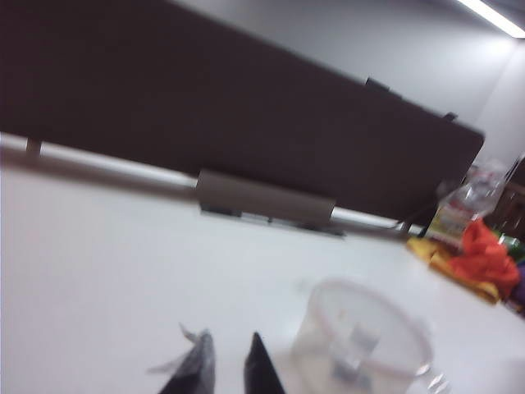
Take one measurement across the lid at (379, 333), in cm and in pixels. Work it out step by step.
Actual span: about 15.9 cm
Endpoints: (310, 299), (431, 359)
Apparent span = sqrt((431 - 310)^2 + (359 - 299)^2) = 135 px
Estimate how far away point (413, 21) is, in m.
3.406
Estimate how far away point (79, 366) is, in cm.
35.9
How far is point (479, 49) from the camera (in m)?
3.708
